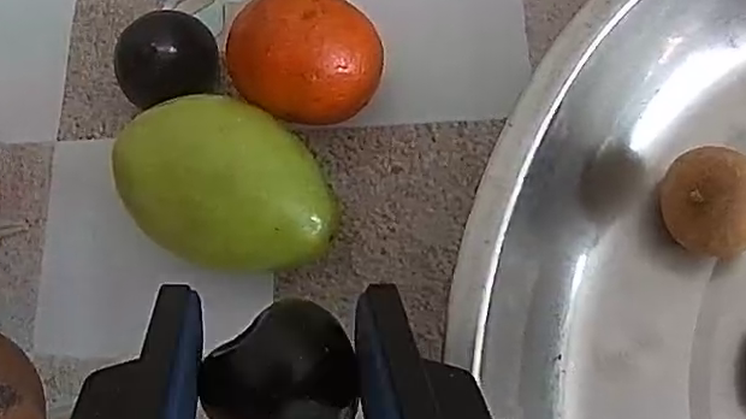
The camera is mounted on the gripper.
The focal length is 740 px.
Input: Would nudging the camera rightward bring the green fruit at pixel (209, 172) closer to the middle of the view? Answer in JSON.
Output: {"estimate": "no"}
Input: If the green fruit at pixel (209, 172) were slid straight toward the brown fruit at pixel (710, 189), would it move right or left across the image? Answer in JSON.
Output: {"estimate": "right"}
